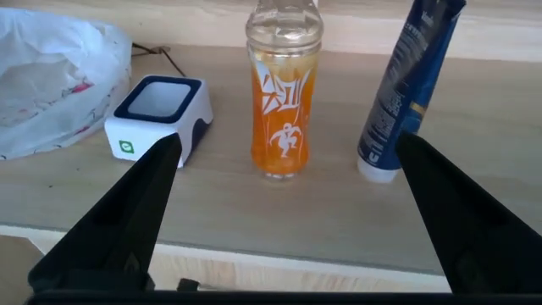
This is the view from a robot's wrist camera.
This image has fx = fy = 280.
Prompt: Which sits closer to the camera, pixel <218, 75> or pixel <114, 130>, in this frame?
Response: pixel <114, 130>

Prompt: What's the depth of pixel <161, 244> in this frame? [centimetres] Just the number.
Response: 27.5

Prompt: How far does pixel <409, 213> lie from the point of view of this shot? [centimetres] Just the number.
Response: 30.3

Prompt: Camera-to-pixel <373, 179> range? [centimetres] Just the number.
Response: 32.0

Prompt: please estimate depth for pixel <23, 35>
[centimetres] Just the number.
Response: 47.9

Prompt: What's the distance between pixel <114, 130> and pixel <174, 124>? [centimetres] Just the number.
Response: 7.2

Prompt: How far apart are pixel <373, 179> and pixel <218, 75> in real space, point to point? [centimetres] Just the number.
Response: 35.2

